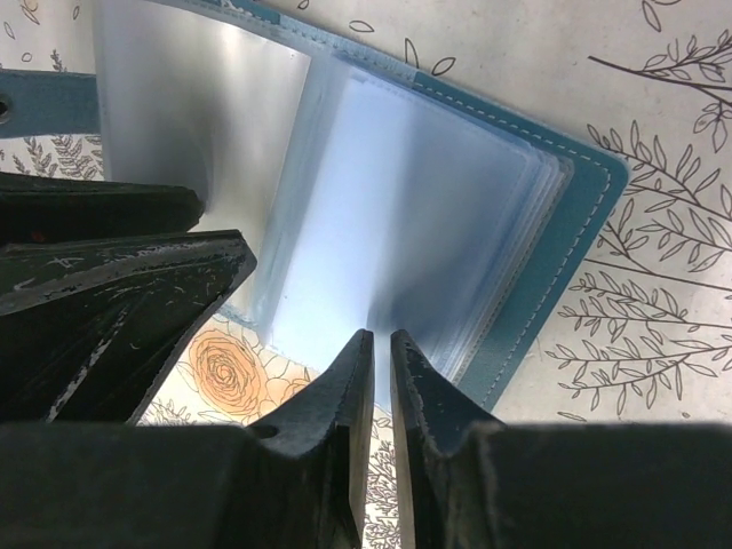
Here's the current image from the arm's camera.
<question>In which lateral direction, left or right, does the card holder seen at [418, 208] sit relative to the gripper?</question>
<answer>right</answer>
<question>Along the gripper's forward direction, how far do the fingertips have left to the card holder, in m? Leave out the unit.</question>
<answer>0.023</answer>
